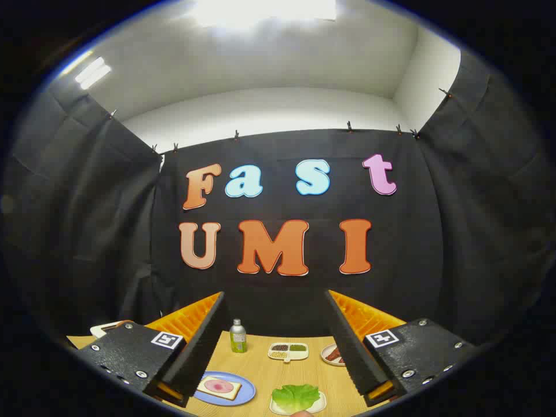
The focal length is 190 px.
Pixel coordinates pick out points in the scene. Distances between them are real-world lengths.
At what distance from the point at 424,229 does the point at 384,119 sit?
1.62m

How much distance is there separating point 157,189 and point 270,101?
66.68 inches

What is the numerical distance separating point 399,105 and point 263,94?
1.91m

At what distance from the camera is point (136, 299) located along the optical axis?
0.84 metres

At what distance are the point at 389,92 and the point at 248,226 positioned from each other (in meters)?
2.90

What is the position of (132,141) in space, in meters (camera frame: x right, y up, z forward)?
(-1.170, 0.646, 1.110)

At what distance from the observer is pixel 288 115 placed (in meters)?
1.81

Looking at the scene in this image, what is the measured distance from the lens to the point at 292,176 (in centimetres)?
107.9

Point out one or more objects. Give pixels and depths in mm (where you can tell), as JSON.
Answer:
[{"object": "small white tray", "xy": [319, 404]}, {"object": "blue plate", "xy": [247, 391]}, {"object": "white divided dish", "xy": [288, 350], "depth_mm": 560}, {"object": "wooden table", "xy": [260, 370]}, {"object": "small green-labelled bottle", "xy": [237, 336], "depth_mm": 545}]

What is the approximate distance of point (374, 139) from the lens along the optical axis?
1.09 metres

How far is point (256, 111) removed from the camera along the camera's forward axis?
1.87 metres

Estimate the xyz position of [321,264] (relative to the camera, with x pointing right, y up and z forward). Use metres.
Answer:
(0.213, -0.313, 0.868)

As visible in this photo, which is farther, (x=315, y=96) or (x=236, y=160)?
(x=315, y=96)

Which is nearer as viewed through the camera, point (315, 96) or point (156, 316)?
point (156, 316)

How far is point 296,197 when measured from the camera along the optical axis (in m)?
1.02

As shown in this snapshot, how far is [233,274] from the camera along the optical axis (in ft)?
3.09

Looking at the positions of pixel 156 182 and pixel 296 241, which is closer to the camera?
pixel 296 241

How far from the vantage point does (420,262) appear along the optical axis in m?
0.76
